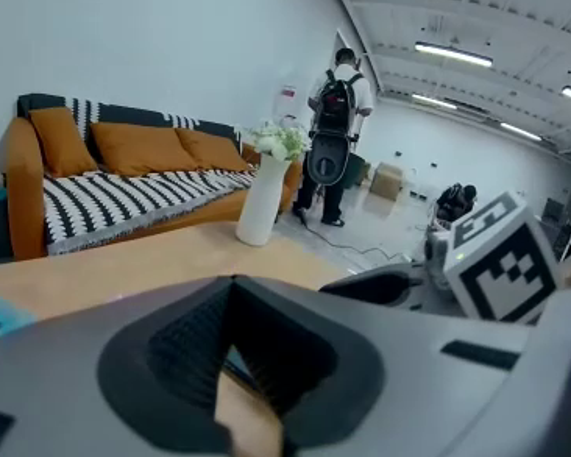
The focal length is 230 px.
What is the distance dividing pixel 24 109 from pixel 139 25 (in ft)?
2.413

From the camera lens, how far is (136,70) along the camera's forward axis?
0.891m

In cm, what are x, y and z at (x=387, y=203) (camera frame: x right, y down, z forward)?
(189.1, -39.8, 435.9)

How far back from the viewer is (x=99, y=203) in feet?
1.986

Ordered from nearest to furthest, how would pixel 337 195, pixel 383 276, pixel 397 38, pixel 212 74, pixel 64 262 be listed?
pixel 383 276 < pixel 64 262 < pixel 212 74 < pixel 337 195 < pixel 397 38

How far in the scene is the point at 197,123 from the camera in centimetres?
140.9

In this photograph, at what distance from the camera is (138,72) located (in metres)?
0.903

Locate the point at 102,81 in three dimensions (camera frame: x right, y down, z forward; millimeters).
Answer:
(-892, -692, 770)

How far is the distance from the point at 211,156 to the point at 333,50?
2750 mm

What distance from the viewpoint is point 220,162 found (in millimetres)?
1342

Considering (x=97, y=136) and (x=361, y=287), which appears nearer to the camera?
(x=361, y=287)

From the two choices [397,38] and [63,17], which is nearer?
[63,17]

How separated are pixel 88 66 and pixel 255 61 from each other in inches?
52.99

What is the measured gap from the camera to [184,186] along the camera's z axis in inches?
38.23

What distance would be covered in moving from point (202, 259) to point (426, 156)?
5.821 meters

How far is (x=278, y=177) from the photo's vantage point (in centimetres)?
56.0

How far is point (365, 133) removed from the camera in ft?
17.524

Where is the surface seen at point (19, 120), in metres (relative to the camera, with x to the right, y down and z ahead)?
(-1.052, -0.364, 0.492)

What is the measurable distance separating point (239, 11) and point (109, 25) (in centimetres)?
100.7

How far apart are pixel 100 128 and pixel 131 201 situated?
1.602 feet

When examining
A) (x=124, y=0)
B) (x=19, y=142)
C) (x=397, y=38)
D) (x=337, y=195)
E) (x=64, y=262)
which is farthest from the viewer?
(x=397, y=38)

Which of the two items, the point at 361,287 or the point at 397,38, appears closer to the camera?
the point at 361,287

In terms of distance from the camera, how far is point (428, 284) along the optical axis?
0.644 ft
